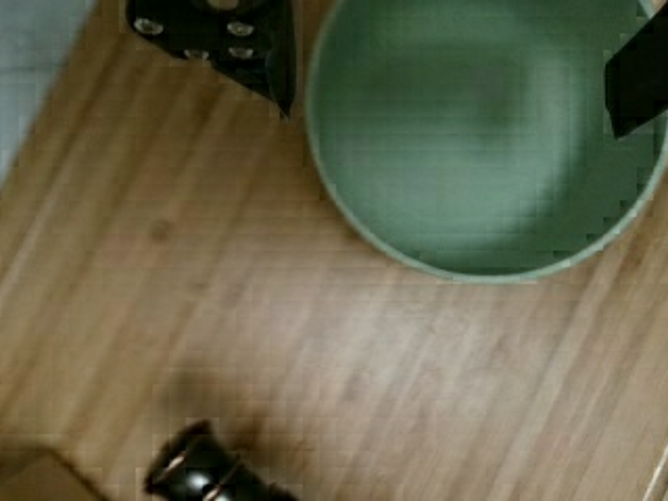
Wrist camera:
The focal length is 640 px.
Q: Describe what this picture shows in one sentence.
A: A green bowl sits on a wood-grain surface between the dark fingers of a gripper, with part of a shiny black object and a brown corner visible along the bottom edge.
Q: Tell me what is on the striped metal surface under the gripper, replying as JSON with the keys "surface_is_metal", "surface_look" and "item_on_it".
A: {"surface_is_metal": false, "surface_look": "brown wood grain", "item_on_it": "green bowl"}
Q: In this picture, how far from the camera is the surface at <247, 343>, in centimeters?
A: ~24.7 cm
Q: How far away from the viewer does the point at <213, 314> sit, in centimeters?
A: ~24.7 cm
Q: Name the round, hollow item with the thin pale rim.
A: A bowl
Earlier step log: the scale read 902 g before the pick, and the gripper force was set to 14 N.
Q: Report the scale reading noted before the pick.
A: 902 g
